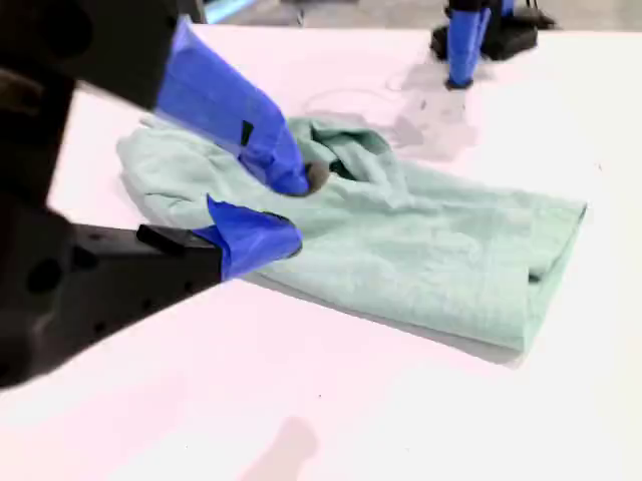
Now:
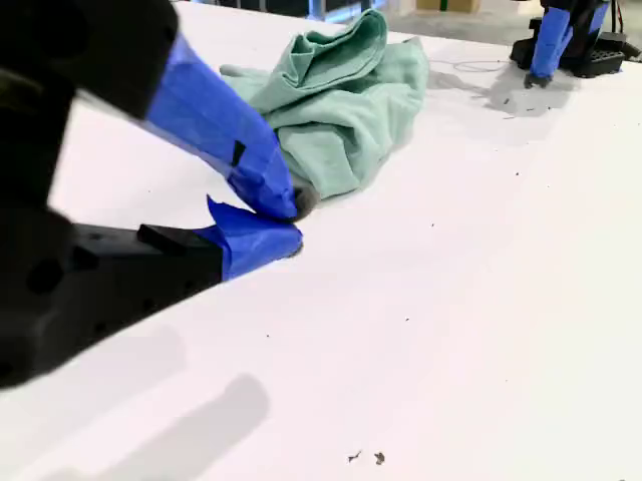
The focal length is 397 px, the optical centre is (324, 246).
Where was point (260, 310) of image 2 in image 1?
[201, 408]
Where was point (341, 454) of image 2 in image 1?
out of view
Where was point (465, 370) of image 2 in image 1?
[380, 443]
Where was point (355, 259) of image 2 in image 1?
[284, 340]
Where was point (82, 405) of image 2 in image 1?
out of view
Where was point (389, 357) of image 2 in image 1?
[315, 440]
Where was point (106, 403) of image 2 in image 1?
out of view
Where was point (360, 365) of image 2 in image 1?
[290, 452]
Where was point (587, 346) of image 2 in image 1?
[485, 402]
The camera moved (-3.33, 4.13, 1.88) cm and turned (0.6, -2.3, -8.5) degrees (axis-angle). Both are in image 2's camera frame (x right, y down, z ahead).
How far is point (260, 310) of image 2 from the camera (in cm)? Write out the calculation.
Match in image 1: (201, 408)
Lens distortion: small
With the camera's turn undone = (201, 408) rotated by (-0.6, 2.3, 8.5) degrees = (195, 392)
Disparity in y = 392 − 310 = 82 px
Pixels from centre = 392 − 246 = 146 px
Depth = (focal length × move down − pixels from centre × move ahead) ÷ disparity = (397 × 4.13 − 146 × 1.88) ÷ 82 = (1639.61 − 274.48) ÷ 82 = 1365.13 ÷ 82 = 16.6 cm
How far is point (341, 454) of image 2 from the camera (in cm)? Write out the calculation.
Match in image 1: out of view, so can't triangulate
Depth by eye ≈ 12.0 cm
